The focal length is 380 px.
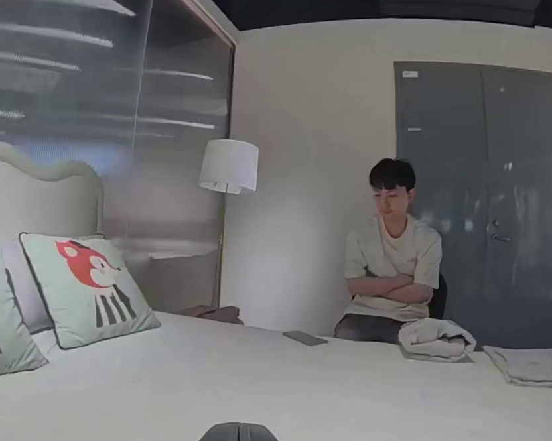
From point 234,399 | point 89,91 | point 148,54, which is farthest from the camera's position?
point 148,54

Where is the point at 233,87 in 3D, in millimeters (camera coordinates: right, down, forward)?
(-359, -1174, 3178)

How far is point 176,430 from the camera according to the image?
538 mm

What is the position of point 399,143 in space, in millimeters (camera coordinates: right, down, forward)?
(933, -592, 2739)

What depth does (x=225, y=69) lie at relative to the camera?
3.082 m

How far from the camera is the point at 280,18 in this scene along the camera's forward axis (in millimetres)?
3114

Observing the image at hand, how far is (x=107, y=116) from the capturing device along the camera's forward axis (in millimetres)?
1784

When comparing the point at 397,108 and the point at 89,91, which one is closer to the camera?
the point at 89,91

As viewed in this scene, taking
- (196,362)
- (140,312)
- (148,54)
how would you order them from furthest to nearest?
(148,54) → (140,312) → (196,362)

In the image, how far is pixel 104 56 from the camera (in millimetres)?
1732

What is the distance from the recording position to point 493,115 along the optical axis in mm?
2546

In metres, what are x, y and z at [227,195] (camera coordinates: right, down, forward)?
(-0.391, -0.204, 3.066)

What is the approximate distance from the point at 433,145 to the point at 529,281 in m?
1.241

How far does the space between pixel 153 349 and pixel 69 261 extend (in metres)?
0.390

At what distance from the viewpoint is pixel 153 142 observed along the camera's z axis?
2187 millimetres

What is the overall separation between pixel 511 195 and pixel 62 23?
2993 millimetres

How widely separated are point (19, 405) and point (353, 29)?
3.271 m

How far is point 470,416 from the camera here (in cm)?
62.1

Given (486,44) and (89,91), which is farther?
(486,44)

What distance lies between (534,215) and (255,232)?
7.100ft

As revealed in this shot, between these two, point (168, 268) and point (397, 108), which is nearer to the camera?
point (168, 268)

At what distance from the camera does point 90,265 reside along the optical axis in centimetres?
110.5

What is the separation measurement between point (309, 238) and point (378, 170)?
1320mm
